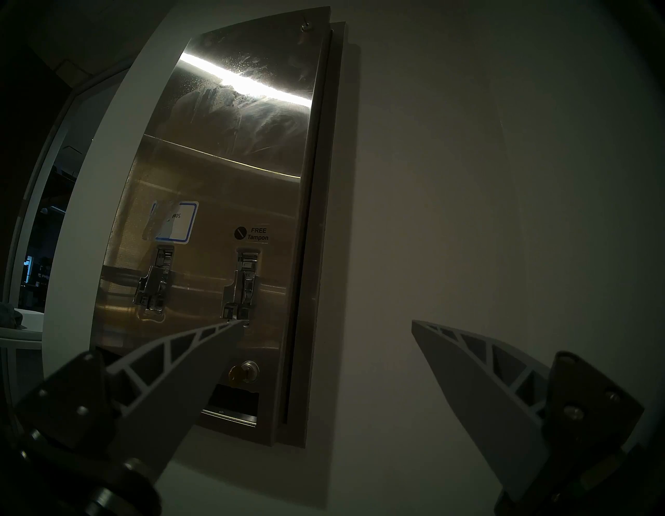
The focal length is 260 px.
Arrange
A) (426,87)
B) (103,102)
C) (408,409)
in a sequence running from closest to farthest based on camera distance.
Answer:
(408,409), (426,87), (103,102)

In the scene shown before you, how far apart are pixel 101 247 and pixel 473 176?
2.041ft

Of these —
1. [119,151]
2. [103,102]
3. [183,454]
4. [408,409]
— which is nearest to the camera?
[408,409]

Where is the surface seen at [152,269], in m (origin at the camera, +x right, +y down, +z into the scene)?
(-0.226, 0.018, 0.305)

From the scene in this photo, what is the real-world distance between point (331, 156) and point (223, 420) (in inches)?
14.04

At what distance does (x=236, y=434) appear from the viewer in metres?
0.239

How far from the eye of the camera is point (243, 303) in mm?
275

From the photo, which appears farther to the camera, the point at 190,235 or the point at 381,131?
the point at 381,131

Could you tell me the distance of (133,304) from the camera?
0.993ft

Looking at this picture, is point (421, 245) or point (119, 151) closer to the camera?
point (421, 245)

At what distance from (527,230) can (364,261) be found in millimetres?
210

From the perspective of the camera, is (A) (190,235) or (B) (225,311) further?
(A) (190,235)

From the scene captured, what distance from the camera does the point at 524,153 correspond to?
31.5 cm

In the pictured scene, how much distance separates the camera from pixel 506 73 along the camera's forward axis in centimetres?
35.5

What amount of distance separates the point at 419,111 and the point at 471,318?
30.3 cm

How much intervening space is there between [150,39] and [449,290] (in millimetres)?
1046

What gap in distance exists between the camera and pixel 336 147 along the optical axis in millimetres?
365

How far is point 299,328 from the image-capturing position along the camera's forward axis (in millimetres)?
288

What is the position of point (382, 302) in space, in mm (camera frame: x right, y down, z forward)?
(64, 55, 295)

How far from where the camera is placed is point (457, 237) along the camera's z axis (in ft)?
0.991

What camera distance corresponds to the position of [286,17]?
39.3cm

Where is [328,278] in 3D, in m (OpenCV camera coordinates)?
(0.001, 0.028, 0.315)

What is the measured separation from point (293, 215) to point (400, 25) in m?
0.463
